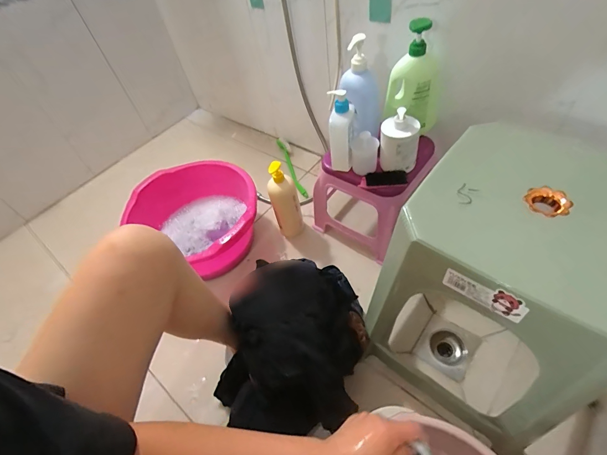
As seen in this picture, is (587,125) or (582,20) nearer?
(582,20)

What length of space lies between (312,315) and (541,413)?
0.37 m

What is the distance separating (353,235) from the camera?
942mm

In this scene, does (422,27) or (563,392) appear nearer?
(563,392)

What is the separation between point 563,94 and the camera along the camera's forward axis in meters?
0.65

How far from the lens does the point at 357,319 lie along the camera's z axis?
0.68 metres

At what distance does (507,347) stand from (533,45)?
655 millimetres

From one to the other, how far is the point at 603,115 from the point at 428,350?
0.62m

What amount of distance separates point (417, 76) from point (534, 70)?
23.2 cm

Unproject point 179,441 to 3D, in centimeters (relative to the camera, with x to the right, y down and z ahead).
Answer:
(-13.1, 22.8, 34.1)

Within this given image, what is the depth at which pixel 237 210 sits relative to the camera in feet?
3.57

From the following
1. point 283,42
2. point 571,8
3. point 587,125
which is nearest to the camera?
point 571,8

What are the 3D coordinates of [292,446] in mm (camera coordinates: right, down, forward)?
(-12, 252, 371)

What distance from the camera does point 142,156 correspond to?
4.621 ft

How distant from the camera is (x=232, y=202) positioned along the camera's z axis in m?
1.10

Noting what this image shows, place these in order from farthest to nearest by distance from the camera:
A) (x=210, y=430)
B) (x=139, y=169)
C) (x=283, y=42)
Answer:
(x=139, y=169)
(x=283, y=42)
(x=210, y=430)

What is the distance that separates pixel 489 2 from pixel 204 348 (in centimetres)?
99.8

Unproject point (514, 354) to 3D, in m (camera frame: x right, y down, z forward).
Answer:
(0.495, 0.298, 0.755)

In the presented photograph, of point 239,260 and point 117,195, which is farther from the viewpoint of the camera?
point 117,195

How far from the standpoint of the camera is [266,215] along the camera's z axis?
3.749ft

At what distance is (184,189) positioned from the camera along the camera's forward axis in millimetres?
1097

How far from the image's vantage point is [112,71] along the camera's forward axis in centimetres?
163.8

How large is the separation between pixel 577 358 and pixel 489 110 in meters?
0.59
